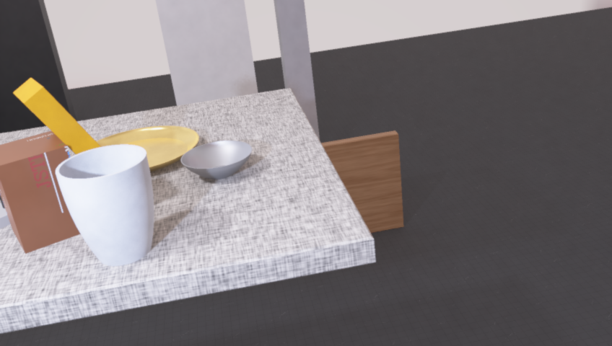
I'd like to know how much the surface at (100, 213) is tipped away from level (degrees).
85
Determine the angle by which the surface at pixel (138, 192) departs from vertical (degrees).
3
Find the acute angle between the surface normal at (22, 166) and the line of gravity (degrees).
90
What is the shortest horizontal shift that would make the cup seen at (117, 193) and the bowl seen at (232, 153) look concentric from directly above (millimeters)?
190
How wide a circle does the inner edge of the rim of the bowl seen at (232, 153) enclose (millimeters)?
87
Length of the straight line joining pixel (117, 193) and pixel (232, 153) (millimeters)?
258
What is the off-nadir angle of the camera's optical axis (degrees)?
66
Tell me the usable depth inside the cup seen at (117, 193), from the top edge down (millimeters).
94
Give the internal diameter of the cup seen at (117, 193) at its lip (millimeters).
78
